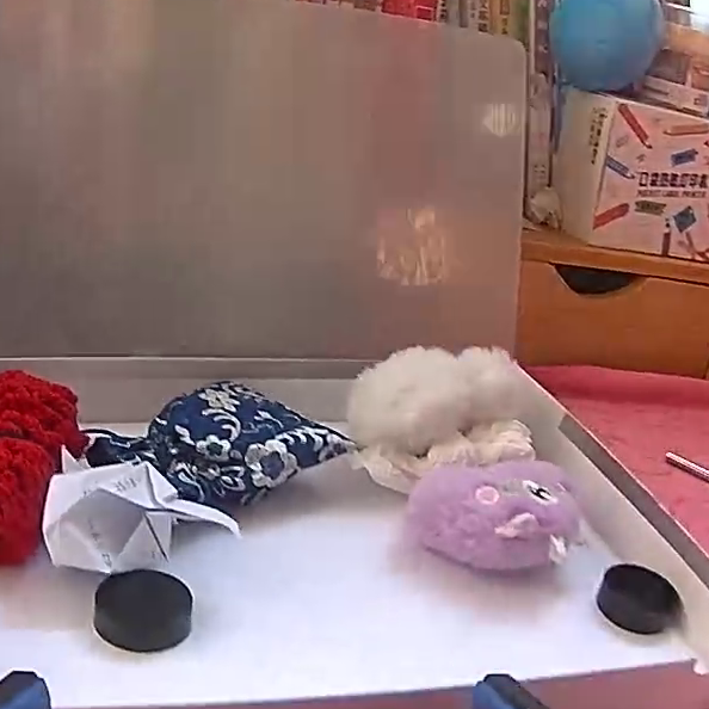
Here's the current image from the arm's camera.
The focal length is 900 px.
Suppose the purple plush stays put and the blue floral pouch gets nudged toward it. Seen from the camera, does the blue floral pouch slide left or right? right
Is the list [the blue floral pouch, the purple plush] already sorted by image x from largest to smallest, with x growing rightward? no
